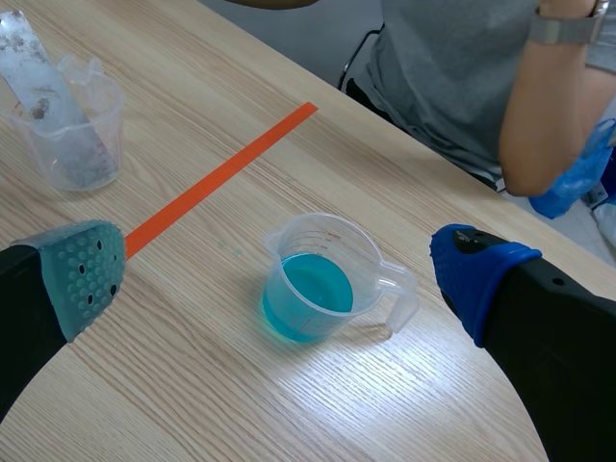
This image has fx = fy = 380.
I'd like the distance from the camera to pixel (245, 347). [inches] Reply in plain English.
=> The distance from the camera to pixel (245, 347) is 12.8in.
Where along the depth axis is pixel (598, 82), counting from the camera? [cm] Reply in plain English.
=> The camera is separated from pixel (598, 82) by 46.4cm.
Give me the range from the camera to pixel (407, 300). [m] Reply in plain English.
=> The z-distance from the camera to pixel (407, 300) is 0.313m.
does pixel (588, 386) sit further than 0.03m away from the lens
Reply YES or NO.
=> YES
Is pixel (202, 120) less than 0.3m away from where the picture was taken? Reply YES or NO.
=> NO
